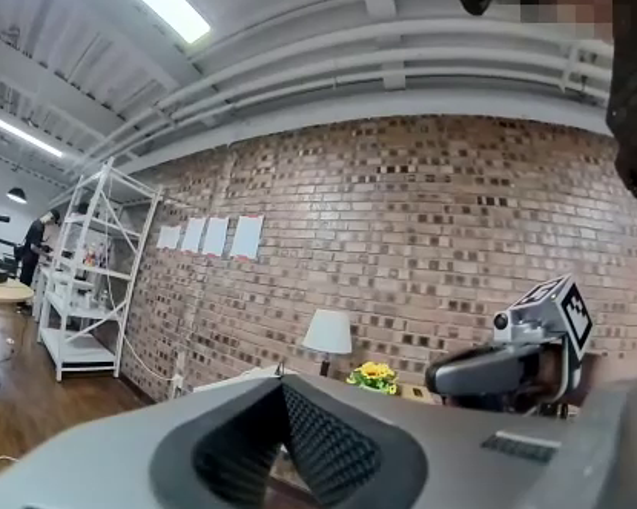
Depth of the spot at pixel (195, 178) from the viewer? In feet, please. 6.1 ft.
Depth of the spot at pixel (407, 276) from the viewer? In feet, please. 3.7 ft.
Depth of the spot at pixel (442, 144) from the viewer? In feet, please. 4.1 ft.
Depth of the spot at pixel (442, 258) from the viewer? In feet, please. 3.6 ft.
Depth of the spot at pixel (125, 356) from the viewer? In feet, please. 5.1 ft.
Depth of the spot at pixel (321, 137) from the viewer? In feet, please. 5.0 ft.
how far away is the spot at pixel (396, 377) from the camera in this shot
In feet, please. 3.3 ft.
